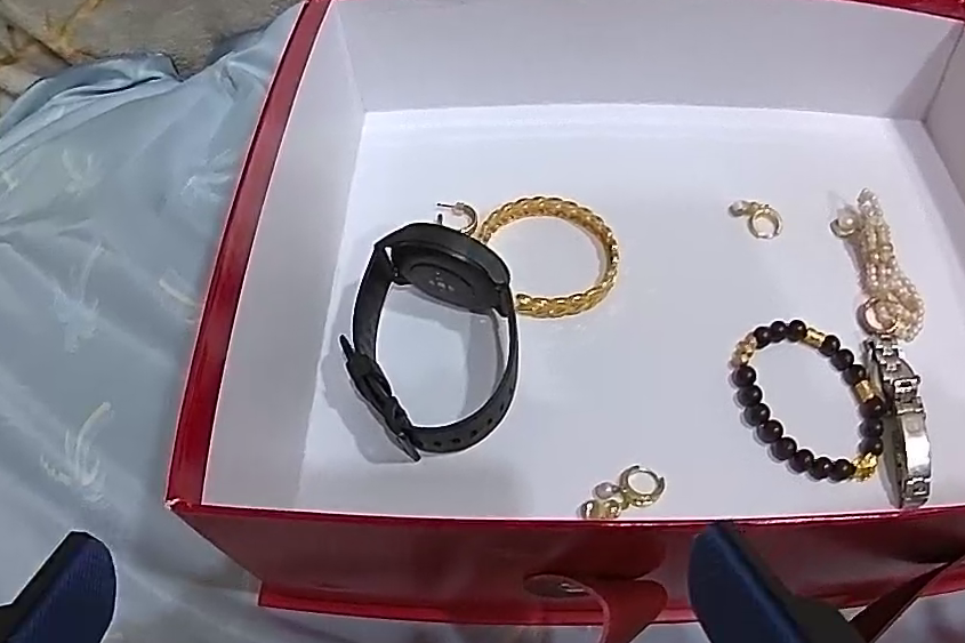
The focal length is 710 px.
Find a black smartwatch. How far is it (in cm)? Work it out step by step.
Position in the image: (436, 260)
Edge pixels: (406, 226), (456, 451)
Apparent size = sqrt((456 - 406)^2 + (451 - 226)^2) = 230 px
True size ≈ 8.1 cm
Distance = focal length * true size / apparent size = 710 * 8.1 / 230 = 25.0 cm
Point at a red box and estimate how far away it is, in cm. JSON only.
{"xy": [652, 86], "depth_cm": 31.4}
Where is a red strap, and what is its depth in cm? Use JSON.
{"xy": [633, 601], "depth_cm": 15.3}
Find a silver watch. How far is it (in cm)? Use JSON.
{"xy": [906, 420], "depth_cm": 20.5}
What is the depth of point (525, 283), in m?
0.278
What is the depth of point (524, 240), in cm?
29.0
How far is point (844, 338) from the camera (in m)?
0.243
